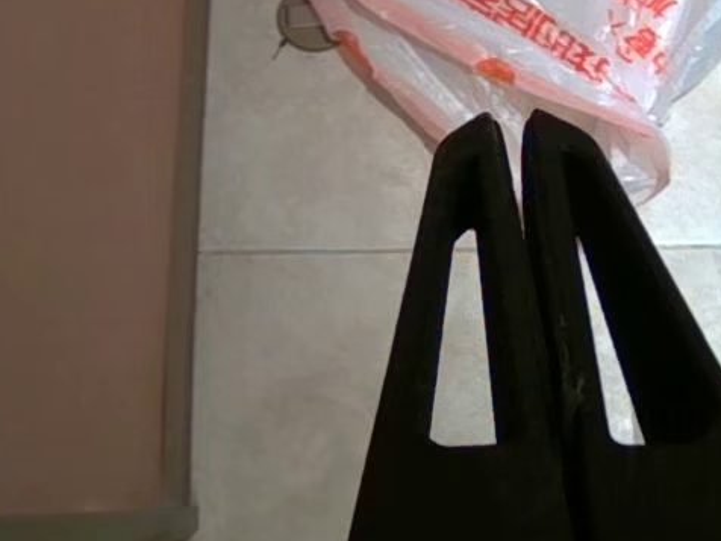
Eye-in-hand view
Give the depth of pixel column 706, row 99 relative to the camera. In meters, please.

The depth of pixel column 706, row 99 is 0.712 meters.

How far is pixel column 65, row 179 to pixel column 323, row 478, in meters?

The distance of pixel column 65, row 179 from pixel column 323, row 478 is about 0.287 meters.

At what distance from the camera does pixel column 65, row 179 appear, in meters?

The depth at pixel column 65, row 179 is 0.452 meters.

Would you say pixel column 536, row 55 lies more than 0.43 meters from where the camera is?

yes

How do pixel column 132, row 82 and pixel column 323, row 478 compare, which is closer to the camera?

Between pixel column 132, row 82 and pixel column 323, row 478, the lens is nearest to pixel column 132, row 82.

